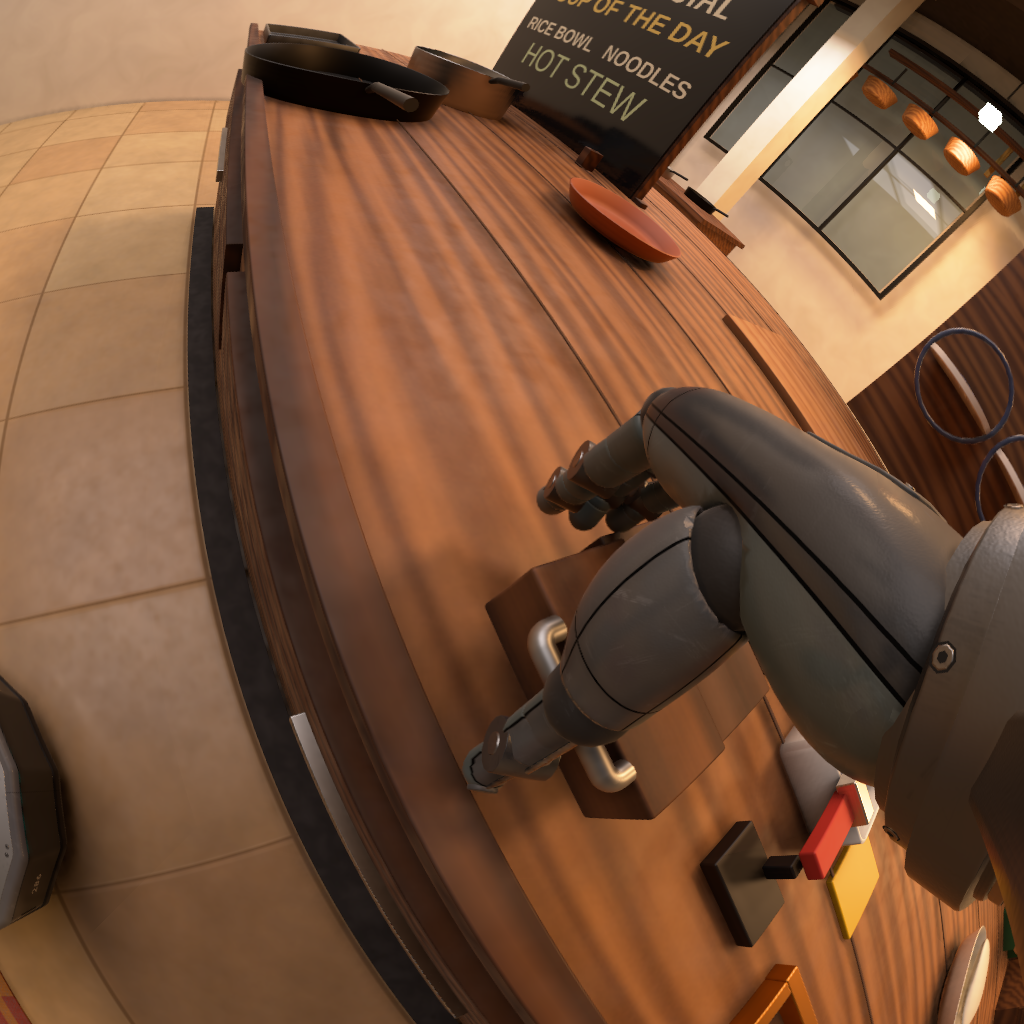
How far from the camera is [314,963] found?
578 mm

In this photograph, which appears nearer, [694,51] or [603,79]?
[694,51]

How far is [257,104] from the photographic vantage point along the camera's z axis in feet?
1.324

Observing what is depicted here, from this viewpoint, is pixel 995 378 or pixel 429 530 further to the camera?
pixel 995 378

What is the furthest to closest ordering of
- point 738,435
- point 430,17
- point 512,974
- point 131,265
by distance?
point 430,17, point 131,265, point 512,974, point 738,435

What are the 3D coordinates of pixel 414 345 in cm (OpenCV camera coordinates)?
(-7.4, -12.6, 33.2)

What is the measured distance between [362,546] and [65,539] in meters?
1.127

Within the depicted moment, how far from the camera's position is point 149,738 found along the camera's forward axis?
2.214 ft

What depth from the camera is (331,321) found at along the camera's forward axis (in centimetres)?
30.5

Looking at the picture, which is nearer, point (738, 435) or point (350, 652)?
point (738, 435)

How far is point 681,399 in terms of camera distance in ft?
0.388

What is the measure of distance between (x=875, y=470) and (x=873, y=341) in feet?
16.607

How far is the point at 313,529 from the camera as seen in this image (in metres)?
0.197

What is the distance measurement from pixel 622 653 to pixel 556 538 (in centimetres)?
21.2

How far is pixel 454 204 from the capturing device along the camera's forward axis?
0.504 m

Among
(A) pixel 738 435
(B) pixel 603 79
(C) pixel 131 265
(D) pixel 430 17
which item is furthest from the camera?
(D) pixel 430 17

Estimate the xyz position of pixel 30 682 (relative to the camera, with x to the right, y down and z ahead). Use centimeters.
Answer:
(-103.4, 36.6, 56.4)

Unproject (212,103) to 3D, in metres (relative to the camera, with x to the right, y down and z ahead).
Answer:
(-2.280, -3.110, 2.027)

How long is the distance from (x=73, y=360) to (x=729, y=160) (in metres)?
4.700

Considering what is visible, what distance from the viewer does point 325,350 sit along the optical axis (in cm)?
28.9

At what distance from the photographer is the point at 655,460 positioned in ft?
0.391

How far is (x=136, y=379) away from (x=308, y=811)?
123.0cm

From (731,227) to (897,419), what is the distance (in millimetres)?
4648
